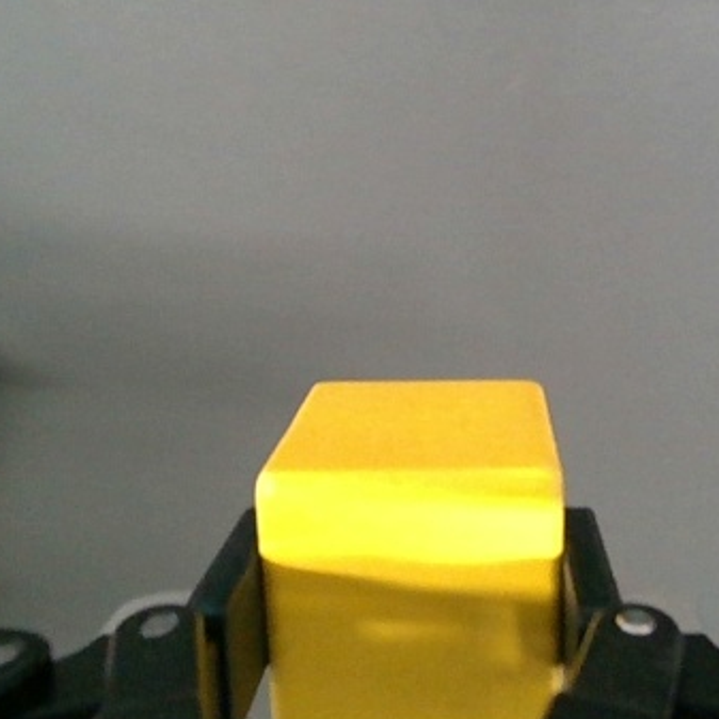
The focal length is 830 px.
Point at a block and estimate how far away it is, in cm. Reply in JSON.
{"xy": [410, 496], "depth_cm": 12.8}
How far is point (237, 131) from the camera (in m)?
0.538
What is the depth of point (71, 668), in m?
0.113
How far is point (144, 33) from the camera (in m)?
0.525
